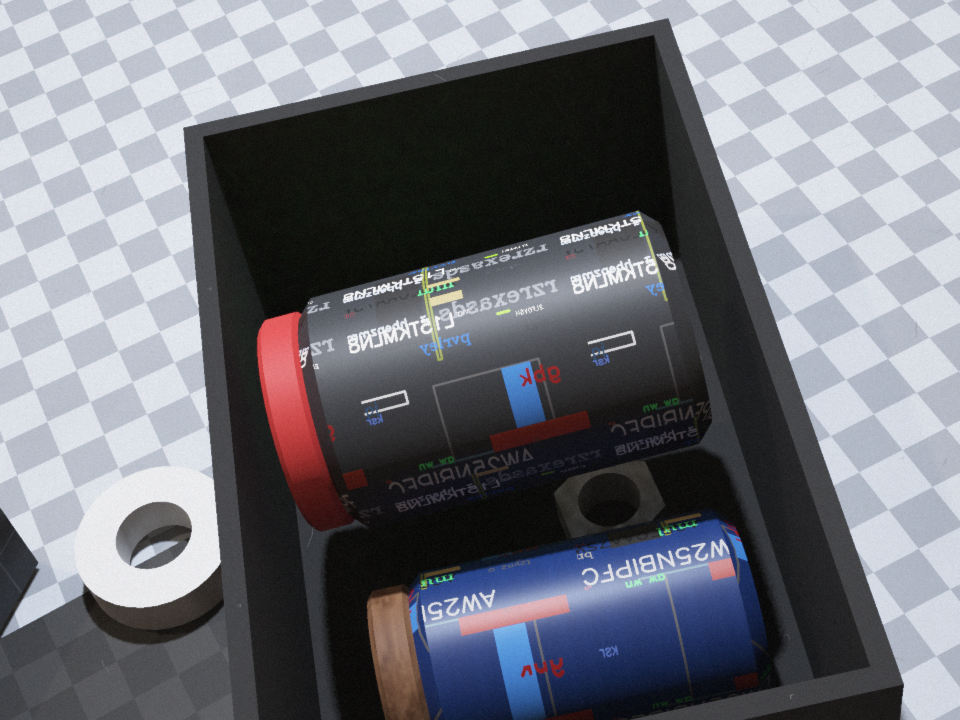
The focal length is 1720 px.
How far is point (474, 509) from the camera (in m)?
0.703
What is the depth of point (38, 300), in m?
0.814
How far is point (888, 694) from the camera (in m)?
0.510
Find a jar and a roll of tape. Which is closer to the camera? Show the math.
Jar: pixel (576, 628), depth ≈ 58.5 cm
Roll of tape: pixel (132, 521), depth ≈ 71.1 cm
Comparison: 58.5 < 71.1
Closer to the camera: jar
